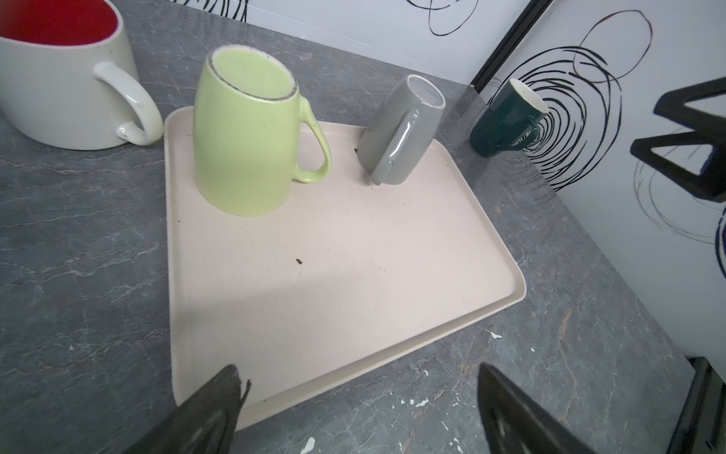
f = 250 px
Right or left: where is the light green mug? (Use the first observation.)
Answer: left
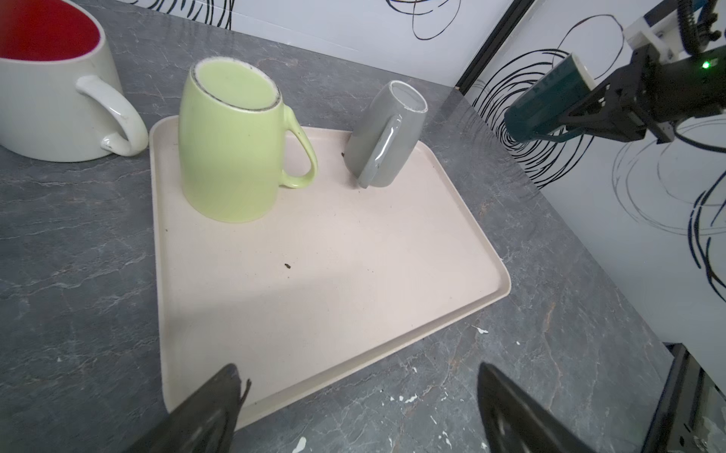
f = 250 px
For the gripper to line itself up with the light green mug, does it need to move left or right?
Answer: left
